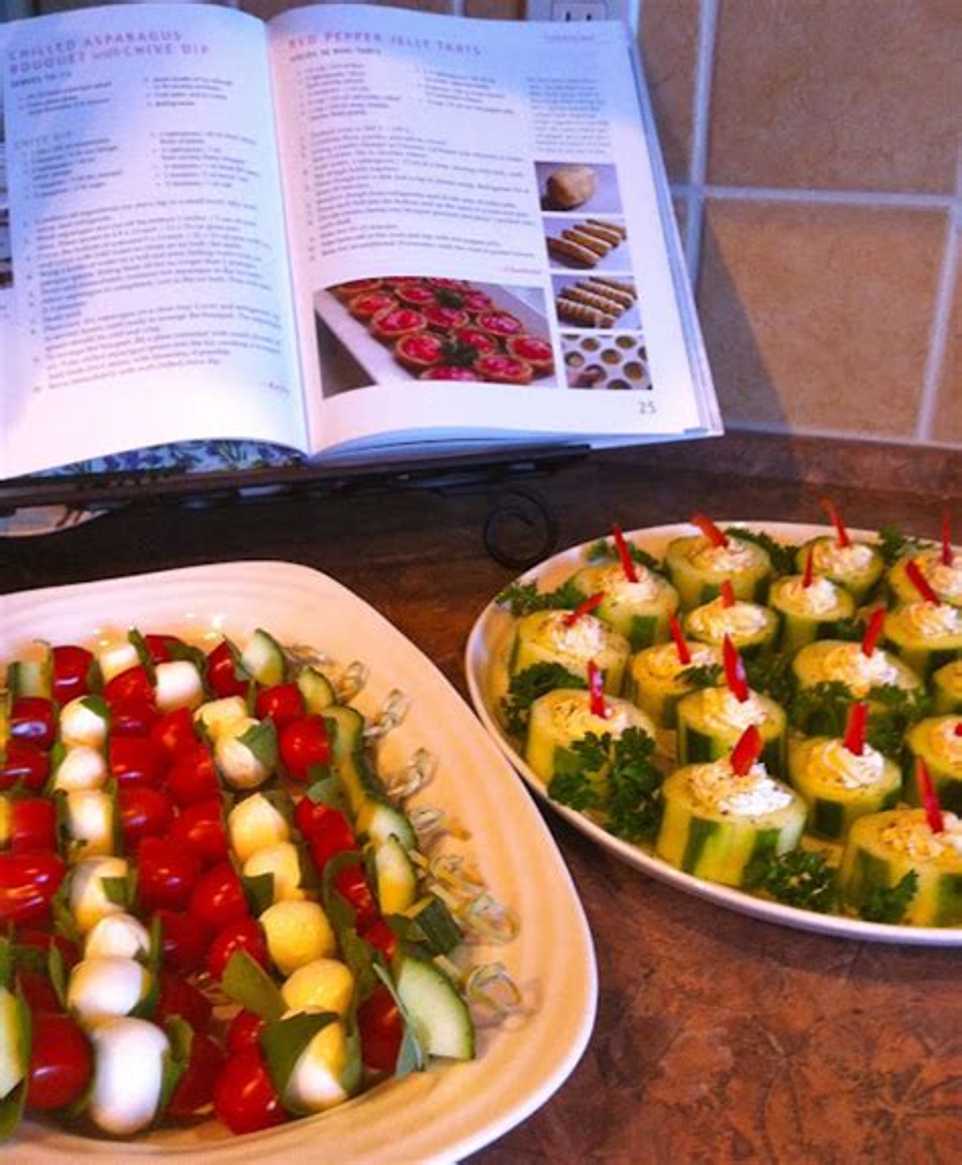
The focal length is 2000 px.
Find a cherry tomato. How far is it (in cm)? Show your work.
Location: (57, 1062)
Edges: (55, 1107), (59, 1015)
Size in the image = sqrt((59 - 55)^2 + (1107 - 1015)^2) = 92 px
Actual size ≈ 2.4 cm
Distance from the camera = focal length * actual size / size in the image = 2000 * 2.4 / 92 = 52.2 cm
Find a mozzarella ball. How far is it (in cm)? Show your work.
Location: (126, 1074)
Edges: (120, 1135), (132, 1019)
Size in the image = sqrt((132 - 120)^2 + (1135 - 1019)^2) = 117 px
Actual size ≈ 3.1 cm
Distance from the camera = focal length * actual size / size in the image = 2000 * 3.1 / 117 = 53.0 cm
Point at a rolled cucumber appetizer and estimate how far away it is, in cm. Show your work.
Location: (727, 820)
Edges: (662, 825), (804, 814)
Size in the image = sqrt((804 - 662)^2 + (825 - 814)^2) = 142 px
Actual size ≈ 4.5 cm
Distance from the camera = focal length * actual size / size in the image = 2000 * 4.5 / 142 = 63.4 cm
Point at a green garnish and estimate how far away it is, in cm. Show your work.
Location: (796, 879)
Edges: (749, 871), (835, 887)
Size in the image = sqrt((835 - 749)^2 + (887 - 871)^2) = 87 px
Actual size ≈ 2.7 cm
Distance from the camera = focal length * actual size / size in the image = 2000 * 2.7 / 87 = 62.1 cm
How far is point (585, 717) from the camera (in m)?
0.668
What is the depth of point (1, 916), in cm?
59.2
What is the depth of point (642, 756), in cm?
65.2
